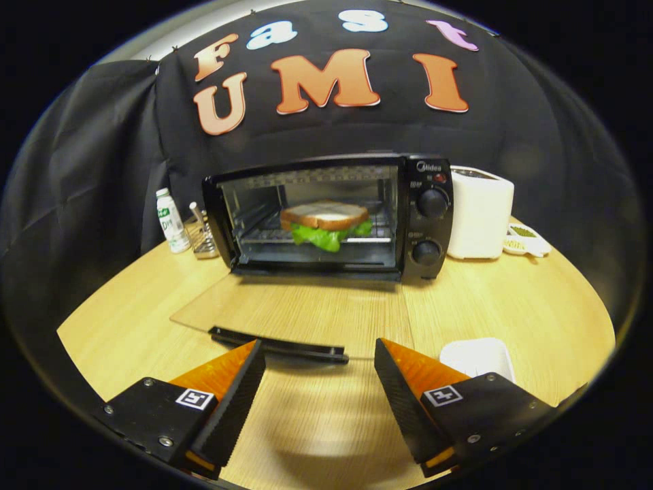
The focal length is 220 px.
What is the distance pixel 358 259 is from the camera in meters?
0.304

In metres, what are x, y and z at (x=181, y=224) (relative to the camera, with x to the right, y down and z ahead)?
(-0.372, -0.064, 0.485)

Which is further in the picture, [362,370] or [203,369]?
[362,370]

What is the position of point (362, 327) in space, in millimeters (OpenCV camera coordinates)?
(42, 105, 232)

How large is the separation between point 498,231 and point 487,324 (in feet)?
0.630

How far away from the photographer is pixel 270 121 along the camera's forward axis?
63.1 centimetres

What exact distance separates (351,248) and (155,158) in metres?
0.998

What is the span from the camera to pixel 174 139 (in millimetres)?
706

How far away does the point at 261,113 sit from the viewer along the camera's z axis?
0.619 m

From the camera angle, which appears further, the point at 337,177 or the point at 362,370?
the point at 337,177

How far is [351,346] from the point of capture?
20.8 centimetres

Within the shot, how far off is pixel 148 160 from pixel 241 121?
485 millimetres

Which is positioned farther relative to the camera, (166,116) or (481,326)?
(166,116)

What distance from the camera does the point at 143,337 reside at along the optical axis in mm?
223

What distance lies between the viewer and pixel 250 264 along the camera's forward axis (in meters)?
0.319

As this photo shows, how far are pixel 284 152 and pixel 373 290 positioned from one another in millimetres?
616

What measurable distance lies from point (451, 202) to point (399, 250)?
9.5cm

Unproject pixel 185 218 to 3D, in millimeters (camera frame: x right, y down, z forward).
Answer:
(-683, -158, 922)

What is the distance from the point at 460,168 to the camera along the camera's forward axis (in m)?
0.385

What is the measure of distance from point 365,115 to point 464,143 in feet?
1.070

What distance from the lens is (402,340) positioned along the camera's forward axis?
0.668 ft

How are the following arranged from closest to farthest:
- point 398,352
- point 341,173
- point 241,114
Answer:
point 398,352 < point 341,173 < point 241,114

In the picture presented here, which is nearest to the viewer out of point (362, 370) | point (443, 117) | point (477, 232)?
point (362, 370)
